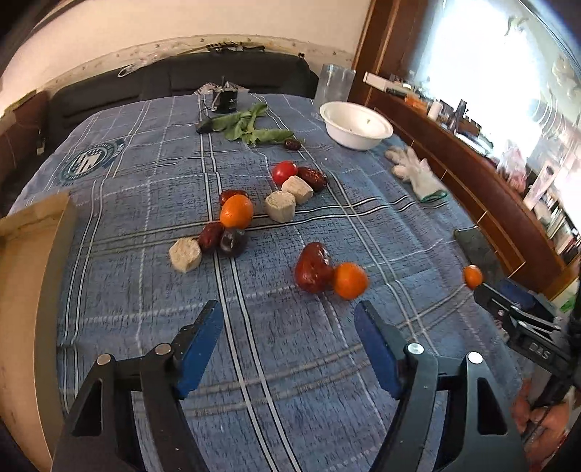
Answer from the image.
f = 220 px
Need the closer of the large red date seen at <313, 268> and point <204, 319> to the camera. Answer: Point <204, 319> sits closer.
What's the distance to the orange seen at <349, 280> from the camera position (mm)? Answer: Roughly 174 mm.
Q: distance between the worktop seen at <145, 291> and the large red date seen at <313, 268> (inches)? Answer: Close to 5.6 in.
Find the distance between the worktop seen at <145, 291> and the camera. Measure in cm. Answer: That's 15.7 cm.
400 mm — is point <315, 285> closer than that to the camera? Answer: yep
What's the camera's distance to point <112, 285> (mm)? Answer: The depth is 150 mm.
